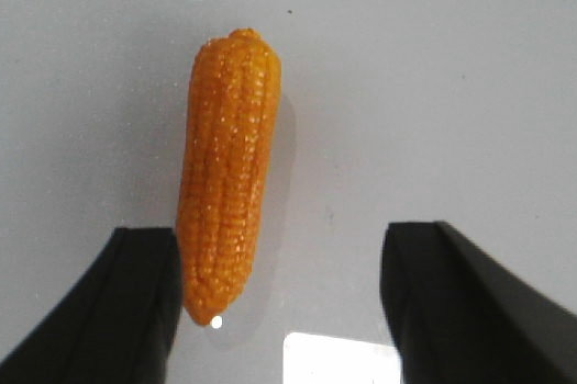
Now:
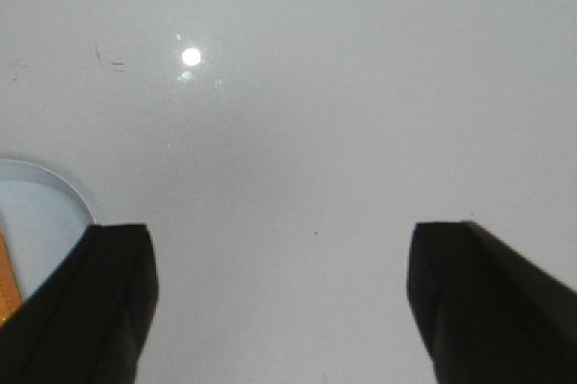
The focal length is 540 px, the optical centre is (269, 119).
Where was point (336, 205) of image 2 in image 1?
out of view
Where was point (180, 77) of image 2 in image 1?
out of view
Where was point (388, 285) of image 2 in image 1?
[403, 65]
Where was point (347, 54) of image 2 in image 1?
out of view
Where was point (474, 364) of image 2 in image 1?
on the gripper
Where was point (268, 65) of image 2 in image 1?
out of view
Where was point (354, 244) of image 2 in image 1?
[346, 14]
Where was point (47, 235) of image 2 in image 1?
out of view
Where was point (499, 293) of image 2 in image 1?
on the gripper
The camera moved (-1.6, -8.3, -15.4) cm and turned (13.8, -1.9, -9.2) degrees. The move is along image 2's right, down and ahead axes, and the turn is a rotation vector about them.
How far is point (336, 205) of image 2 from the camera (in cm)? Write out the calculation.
Same point in image 1: out of view, so can't triangulate
Depth by eye ~ 46.7 cm
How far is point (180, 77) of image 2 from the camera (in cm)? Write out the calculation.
Same point in image 1: out of view, so can't triangulate
Depth by eye ~ 50.8 cm
